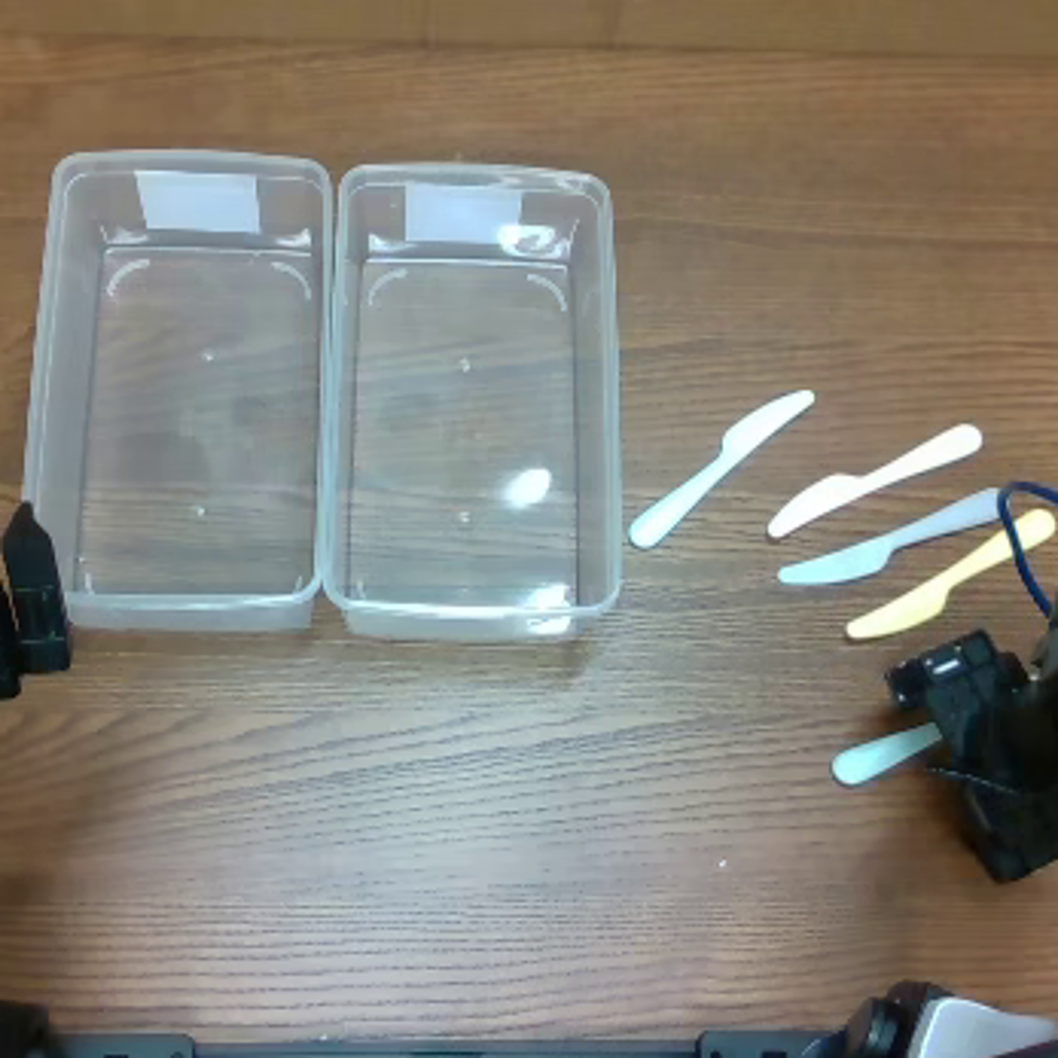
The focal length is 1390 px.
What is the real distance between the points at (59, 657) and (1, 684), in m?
0.031
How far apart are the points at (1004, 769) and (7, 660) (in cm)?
53.8
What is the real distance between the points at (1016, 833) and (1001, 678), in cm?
9.2
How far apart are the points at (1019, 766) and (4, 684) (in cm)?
53.5
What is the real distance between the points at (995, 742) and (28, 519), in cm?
53.1
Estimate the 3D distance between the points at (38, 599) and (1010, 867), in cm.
57.4
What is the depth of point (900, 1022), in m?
0.719
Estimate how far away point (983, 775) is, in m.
0.802
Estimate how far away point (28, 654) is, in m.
0.629
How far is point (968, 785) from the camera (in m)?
0.813
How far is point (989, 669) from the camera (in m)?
0.832
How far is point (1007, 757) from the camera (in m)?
0.768
